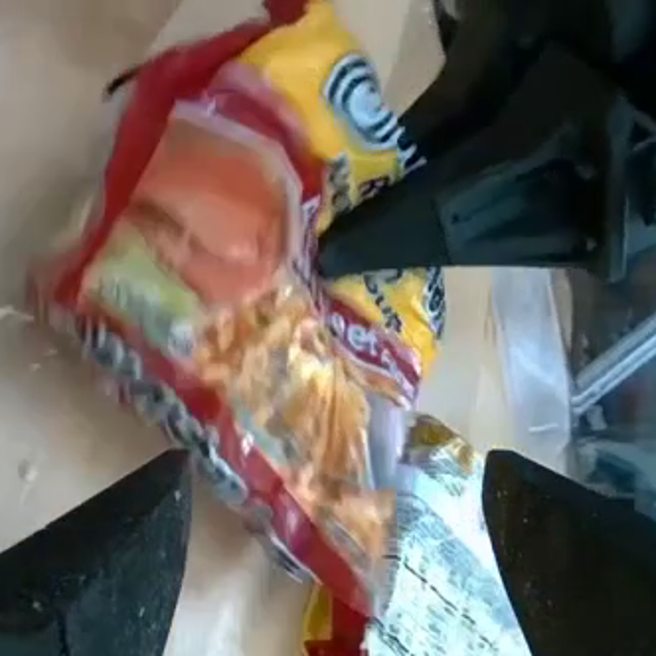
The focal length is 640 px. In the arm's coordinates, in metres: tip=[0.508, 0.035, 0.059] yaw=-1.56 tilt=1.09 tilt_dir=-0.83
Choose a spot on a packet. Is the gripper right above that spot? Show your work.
Packet: at (251, 336)
Where the gripper would land: (109, 491)
Offset right in the image ≈ 0.009 m
Offset up in the image ≈ 0.032 m
Image right, in the arm's axes = (cos(yaw), sin(yaw)) = (cos(-1.56), sin(-1.56)) = (0.011, -1.000)
Image up, in the arm's axes = (-sin(yaw), cos(yaw)) = (1.000, 0.011)
Move = offset right × image right + offset up × image up = 0.009 × (0.011, -1.000) + 0.032 × (1.000, 0.011) = (0.032, -0.009) m
Goal = tip + move = (0.508, 0.035) + (0.032, -0.009) = (0.540, 0.026) m
Distance to move = √(0.032² + (-0.009)²) = 0.033 m
Lined up (within 0.02 m)? 0.033 ≥ 0.02, so no
